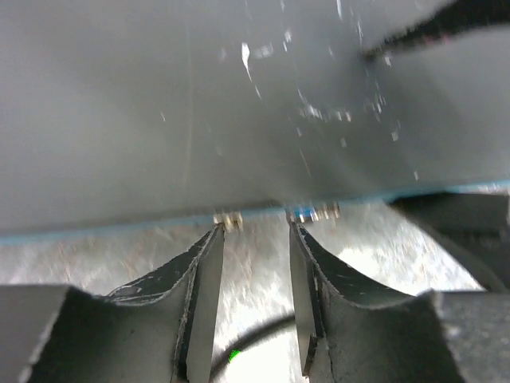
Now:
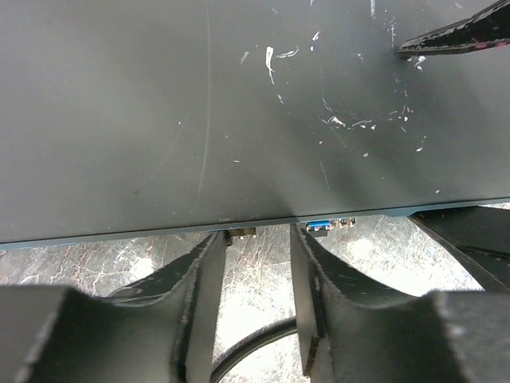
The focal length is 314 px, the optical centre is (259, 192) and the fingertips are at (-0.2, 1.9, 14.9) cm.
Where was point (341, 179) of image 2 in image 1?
[322, 166]
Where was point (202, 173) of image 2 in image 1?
[187, 164]
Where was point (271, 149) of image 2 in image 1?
[252, 141]
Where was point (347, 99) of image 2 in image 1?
[321, 93]
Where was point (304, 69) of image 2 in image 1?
[280, 66]
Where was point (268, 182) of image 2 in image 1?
[251, 171]
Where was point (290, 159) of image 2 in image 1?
[271, 149]
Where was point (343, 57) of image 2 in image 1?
[315, 55]
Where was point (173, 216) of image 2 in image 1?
[159, 205]
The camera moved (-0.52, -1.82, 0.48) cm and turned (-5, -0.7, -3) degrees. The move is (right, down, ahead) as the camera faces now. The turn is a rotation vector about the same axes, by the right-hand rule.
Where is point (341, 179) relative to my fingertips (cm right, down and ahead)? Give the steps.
Same point in image 1: (322, 166)
Lens distortion: small
With the camera's turn undone = (322, 166) rotated by (5, 0.7, 3) degrees = (329, 142)
Shift in y = 142 - 179 = -37 px
Pixels from centre = 142 - 192 = -50 px
Depth = (focal length · move down - pixels from centre · move ahead) / shift = (314 · (-1.82) - (-50) · 0.48) / (-37) = (-571.48 - (-24)) / (-37) = -547.48 / (-37) = 14.8 cm
Right of the camera = (x - centre x) · depth / focal length = (341 - 259) · 14.8 / 314 = 3.9 cm
Down from the camera = (y - centre y) · depth / focal length = (179 - 192) · 14.8 / 314 = -0.6 cm
Offset = (right, down, depth) - fingertips = (3.9, -0.6, 14.8) - (-0.2, 1.9, 14.9) = (4.1, -2.5, -0.1) cm
If I closed now, would that point be between the fingertips? no
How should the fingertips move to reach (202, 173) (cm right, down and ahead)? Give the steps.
Same point in image 1: (187, 164)
Lens distortion: small
With the camera's turn undone = (187, 164) rotated by (5, 0.7, 3) degrees = (192, 133)
Shift in y = 133 - 173 = -40 px
Pixels from centre = 133 - 192 = -59 px
Depth = (focal length · move down - pixels from centre · move ahead) / shift = (314 · (-1.82) - (-59) · 0.48) / (-40) = (-571.48 - (-28.32)) / (-40) = -543.16 / (-40) = 13.6 cm
Right of the camera = (x - centre x) · depth / focal length = (202 - 259) · 13.6 / 314 = -2.5 cm
Down from the camera = (y - centre y) · depth / focal length = (173 - 192) · 13.6 / 314 = -0.8 cm
Offset = (right, down, depth) - fingertips = (-2.5, -0.8, 13.6) - (-0.2, 1.9, 14.9) = (-2.3, -2.7, -1.3) cm
If I closed now, would that point be between the fingertips? no
